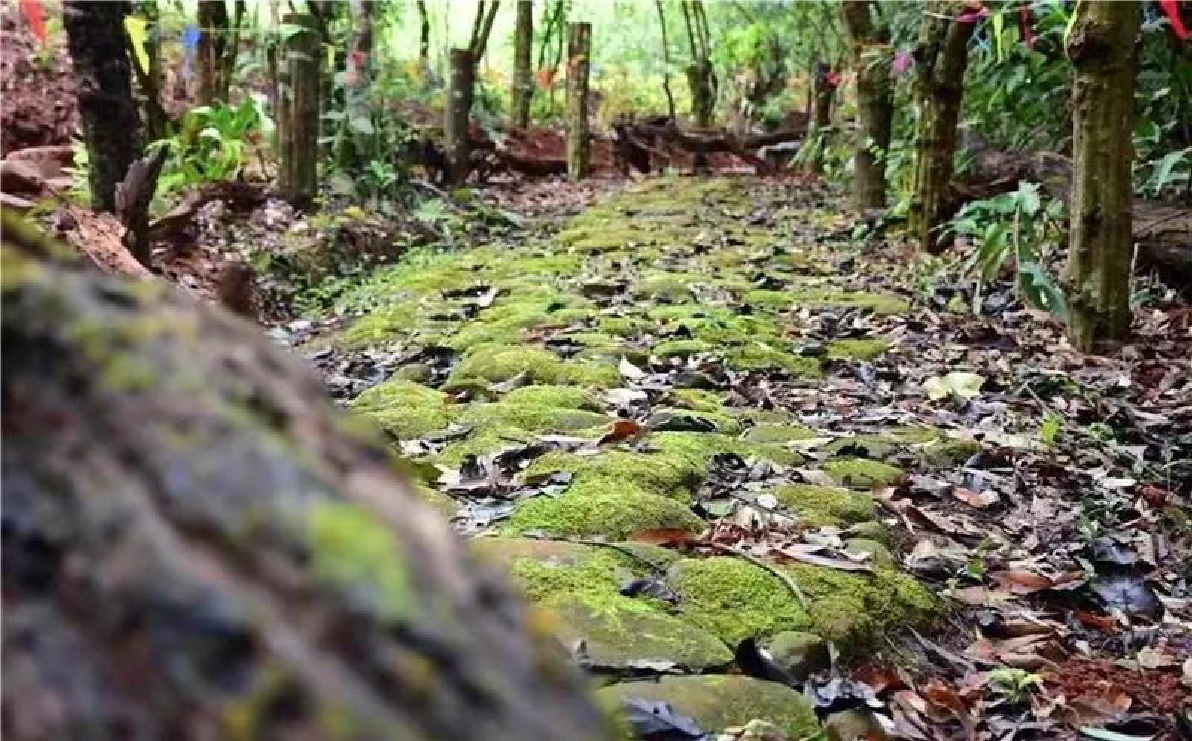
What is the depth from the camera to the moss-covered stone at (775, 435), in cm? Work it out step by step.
Opposite edges: (746, 433), (816, 435)
Physical size parallel to the image plane ≈ 17.8 cm
Size in the image = √((816 - 746)² + (435 - 433)²) = 70 px
Focal length ≈ 1160 px
Distance from the camera = focal length × physical size / size in the image = 1160 × 17.8 / 70 = 295.0 cm
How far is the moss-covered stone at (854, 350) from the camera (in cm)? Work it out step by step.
Opposite edges: (827, 348), (887, 350)
Physical size parallel to the image plane ≈ 21.0 cm
Size in the image = √((887 - 827)² + (350 - 348)²) = 60 px
Distance from the camera = focal length × physical size / size in the image = 1160 × 21.0 / 60 = 406.0 cm
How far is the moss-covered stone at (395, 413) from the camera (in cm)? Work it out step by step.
Opposite edges: (359, 394), (448, 425)
Physical size parallel to the image plane ≈ 24.2 cm
Size in the image = √((448 - 359)² + (425 - 394)²) = 94 px
Distance from the camera = focal length × physical size / size in the image = 1160 × 24.2 / 94 = 298.6 cm
